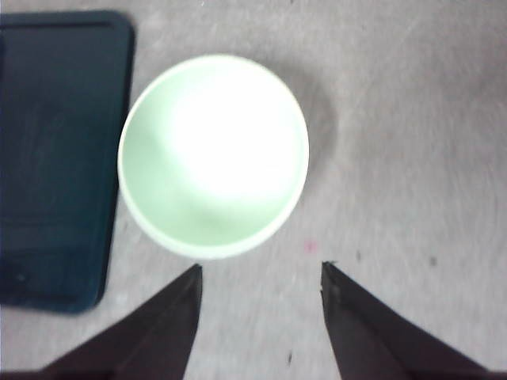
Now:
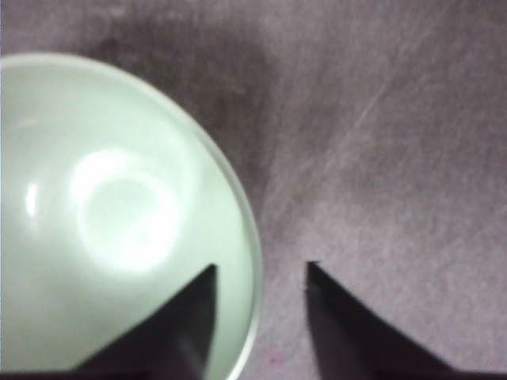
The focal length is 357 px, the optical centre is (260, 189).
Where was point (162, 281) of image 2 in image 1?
[244, 198]
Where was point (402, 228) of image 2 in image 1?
[383, 160]
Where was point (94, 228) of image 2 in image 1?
[207, 168]
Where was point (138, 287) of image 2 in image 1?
[230, 203]
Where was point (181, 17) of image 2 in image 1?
[263, 57]
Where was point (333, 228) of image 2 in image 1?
[344, 162]
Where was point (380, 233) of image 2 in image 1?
[371, 163]
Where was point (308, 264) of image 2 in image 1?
on the gripper
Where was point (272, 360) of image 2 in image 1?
[310, 246]
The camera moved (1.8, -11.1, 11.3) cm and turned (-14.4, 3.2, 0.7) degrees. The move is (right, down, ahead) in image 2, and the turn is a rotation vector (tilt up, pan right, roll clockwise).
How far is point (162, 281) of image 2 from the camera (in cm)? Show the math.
Match in image 1: (244, 198)
Lens distortion: small
Corrected for the turn = (244, 198) rotated by (14.4, -3.2, -0.7) degrees = (223, 107)
Parallax in y = 107 - 281 = -174 px
Pixels from centre = 107 - 189 = -82 px
Depth = (focal length * move down - pixels from centre * move ahead) / parallax = (357 * (-11.1) - (-82) * 11.3) / (-174) = (-3962.7 - (-926.6)) / (-174) = -3036.1 / (-174) = 17.4 cm
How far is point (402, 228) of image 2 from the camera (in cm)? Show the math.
Match in image 1: (383, 160)
Lens distortion: small
Corrected for the turn = (383, 160) rotated by (14.4, -3.2, -0.7) degrees = (366, 66)
Parallax in y = 66 - 228 = -162 px
Pixels from centre = 66 - 189 = -123 px
Depth = (focal length * move down - pixels from centre * move ahead) / parallax = (357 * (-11.1) - (-123) * 11.3) / (-162) = (-3962.7 - (-1389.9)) / (-162) = -2572.8 / (-162) = 15.9 cm
